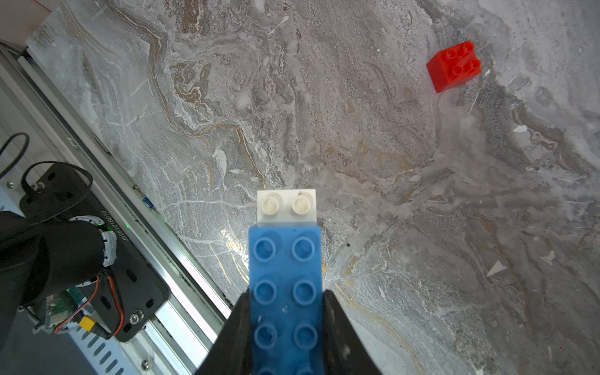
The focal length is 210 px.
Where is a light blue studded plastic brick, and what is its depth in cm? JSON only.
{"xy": [286, 284], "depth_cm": 8.4}
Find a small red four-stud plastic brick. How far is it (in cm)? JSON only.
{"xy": [455, 65], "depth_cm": 19.9}
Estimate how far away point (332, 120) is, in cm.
22.8
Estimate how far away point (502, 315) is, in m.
0.204
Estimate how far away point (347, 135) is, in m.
0.226
